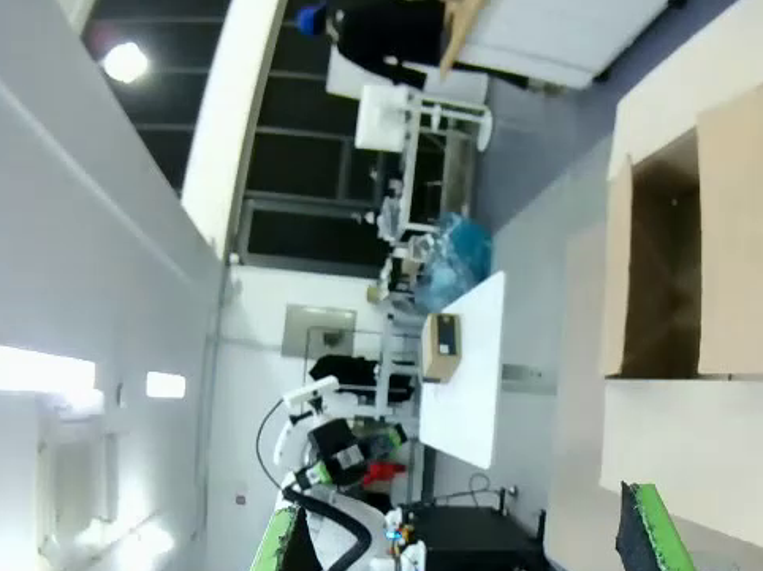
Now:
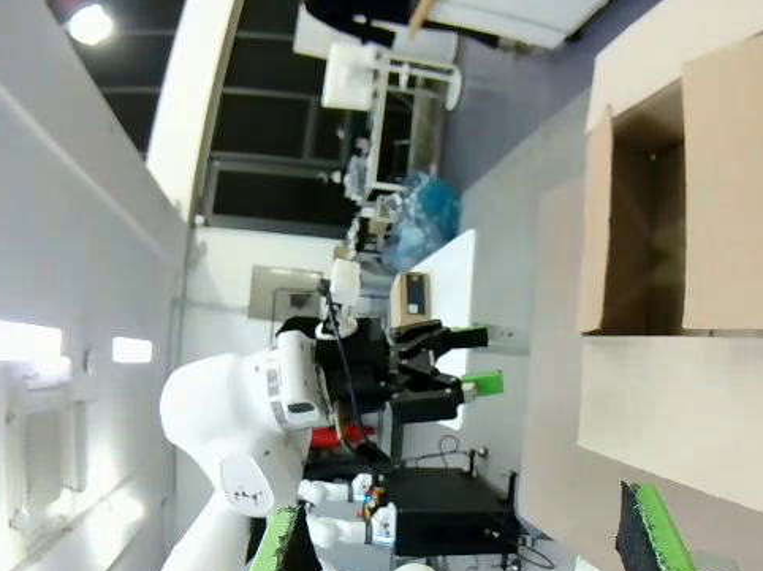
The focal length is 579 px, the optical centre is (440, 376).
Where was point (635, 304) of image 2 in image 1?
[656, 348]
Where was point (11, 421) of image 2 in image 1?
[43, 451]
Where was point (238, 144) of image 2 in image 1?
[272, 184]
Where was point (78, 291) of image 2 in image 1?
[112, 325]
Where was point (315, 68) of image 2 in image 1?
[348, 109]
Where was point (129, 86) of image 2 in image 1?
[163, 123]
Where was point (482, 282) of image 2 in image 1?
[513, 322]
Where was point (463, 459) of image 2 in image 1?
[493, 498]
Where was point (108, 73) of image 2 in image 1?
[143, 110]
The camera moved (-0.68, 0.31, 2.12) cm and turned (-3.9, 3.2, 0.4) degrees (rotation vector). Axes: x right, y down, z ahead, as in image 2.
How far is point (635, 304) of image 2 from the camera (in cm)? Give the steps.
Same point in image 1: (656, 348)
Lens distortion: too large to triangulate
Depth ≈ 68.0 cm
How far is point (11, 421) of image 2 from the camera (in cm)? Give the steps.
Same point in image 1: (43, 451)
Lens distortion: too large to triangulate
Depth ≈ 202.7 cm
